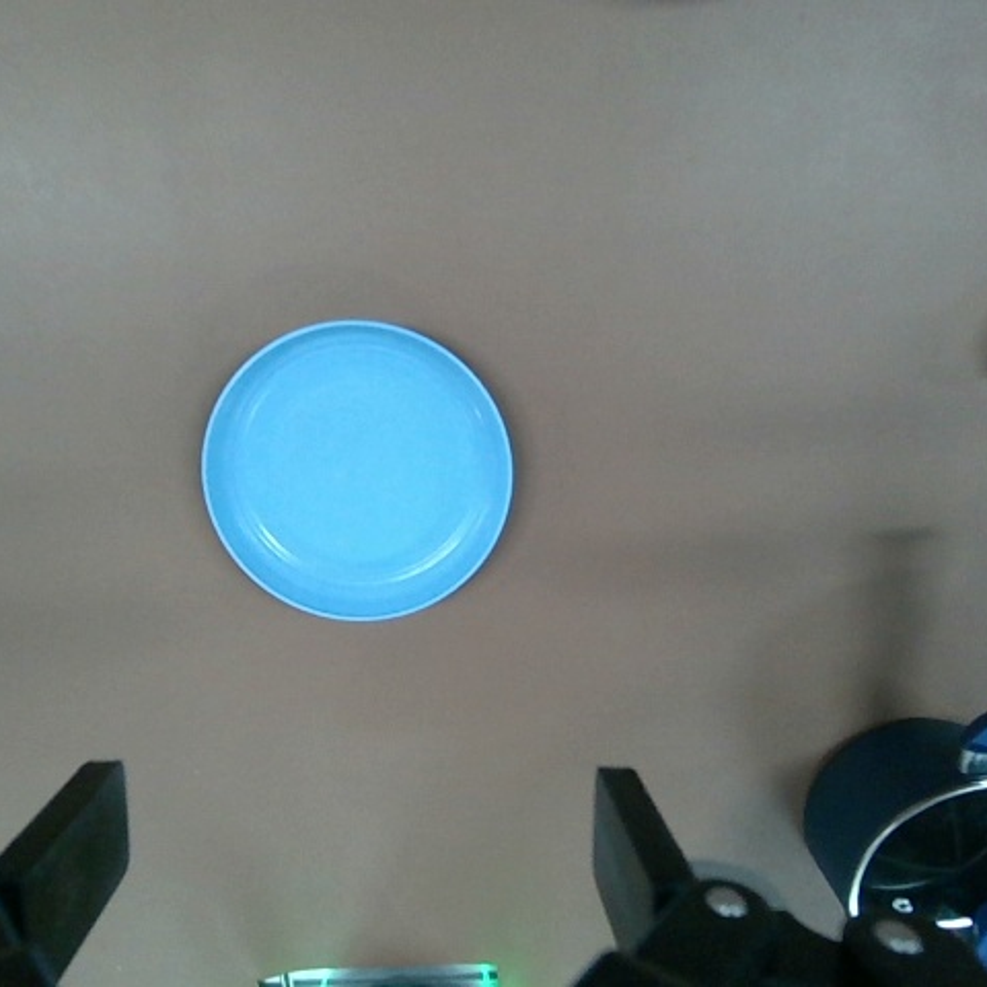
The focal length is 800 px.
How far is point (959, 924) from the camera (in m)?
0.523
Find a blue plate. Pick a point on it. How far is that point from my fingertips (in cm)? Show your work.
Where the fingertips would meet: at (368, 786), depth ≈ 16.4 cm
Blue plate: at (358, 451), depth ≈ 52.5 cm
Ahead = object depth - fingertip depth = 52.5 - 16.4 = 36.1 cm
Right of the fingertips ≈ -3.0 cm
Down from the fingertips ≈ -9.0 cm
Straight-line distance = sqrt(ahead^2 + right^2 + down^2) = sqrt(36.1^2 + (-3.0)^2 + (-9.0)^2) = 37.3 cm
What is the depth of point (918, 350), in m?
0.506
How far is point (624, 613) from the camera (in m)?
0.559
